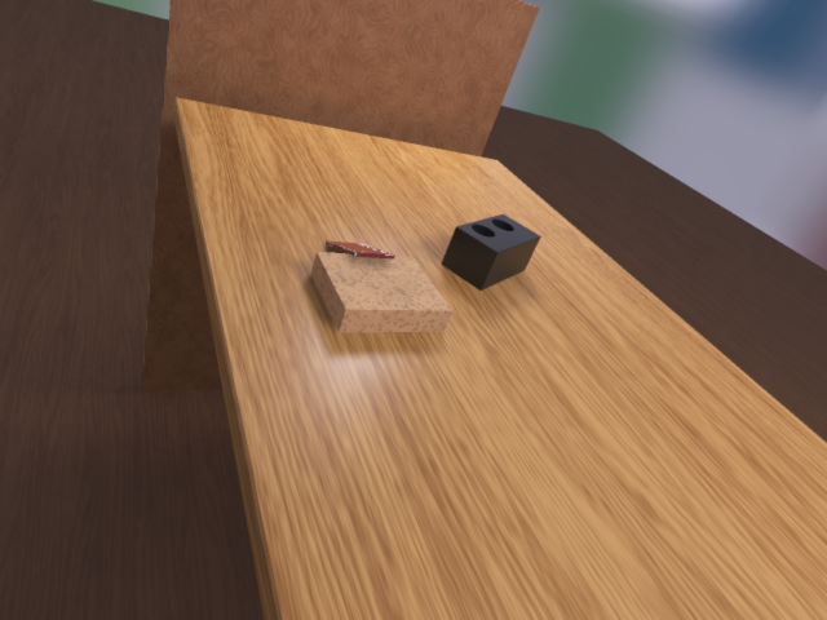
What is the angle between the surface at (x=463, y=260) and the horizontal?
90°
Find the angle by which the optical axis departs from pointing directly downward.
59°
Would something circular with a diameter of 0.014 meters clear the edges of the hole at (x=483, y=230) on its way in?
yep
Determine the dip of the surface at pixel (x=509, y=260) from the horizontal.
90°
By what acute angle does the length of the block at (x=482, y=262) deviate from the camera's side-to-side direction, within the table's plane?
51°
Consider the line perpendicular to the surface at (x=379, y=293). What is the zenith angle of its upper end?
0°
